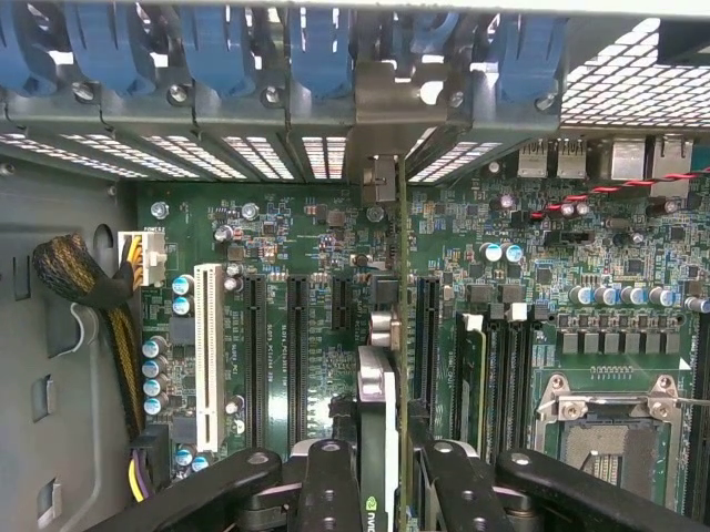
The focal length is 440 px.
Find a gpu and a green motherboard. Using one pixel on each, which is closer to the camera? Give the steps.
Gpu: at (376, 411), depth ≈ 13.2 cm
Green motherboard: at (279, 222), depth ≈ 20.5 cm
Depths: 13.2 < 20.5
Closer: gpu
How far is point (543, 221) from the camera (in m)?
0.19
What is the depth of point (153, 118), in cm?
9.6
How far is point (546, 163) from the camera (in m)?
0.19
